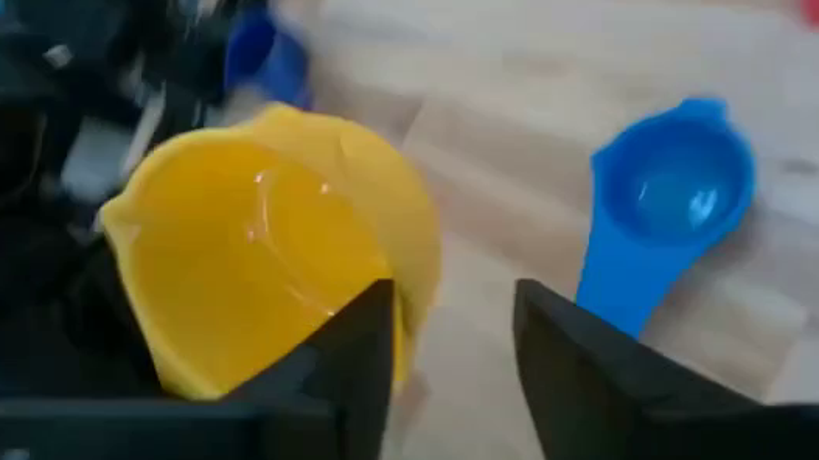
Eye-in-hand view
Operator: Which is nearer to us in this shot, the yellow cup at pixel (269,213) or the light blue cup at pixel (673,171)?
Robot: the yellow cup
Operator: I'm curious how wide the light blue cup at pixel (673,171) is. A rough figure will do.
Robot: ~7 cm
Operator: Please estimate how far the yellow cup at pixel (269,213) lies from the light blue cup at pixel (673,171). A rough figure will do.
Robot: ~21 cm
